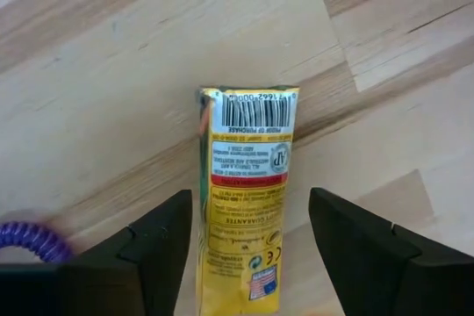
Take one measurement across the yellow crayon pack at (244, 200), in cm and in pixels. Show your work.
Actual size ≈ 3.2 cm
Endpoints: (200, 200), (283, 201)
Size in the image = √((283 − 200)² + (201 − 200)²) = 83 px
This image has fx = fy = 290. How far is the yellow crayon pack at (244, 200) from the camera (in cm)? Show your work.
Distance = focal length × actual size / size in the image = 290 × 3.2 / 83 = 11.2 cm
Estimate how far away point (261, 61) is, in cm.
12.1
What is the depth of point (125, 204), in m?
0.130
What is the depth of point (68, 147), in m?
0.122
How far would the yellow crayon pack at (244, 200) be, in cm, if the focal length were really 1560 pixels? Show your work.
Distance = focal length × actual size / size in the image = 1560 × 3.2 / 83 = 60.1 cm
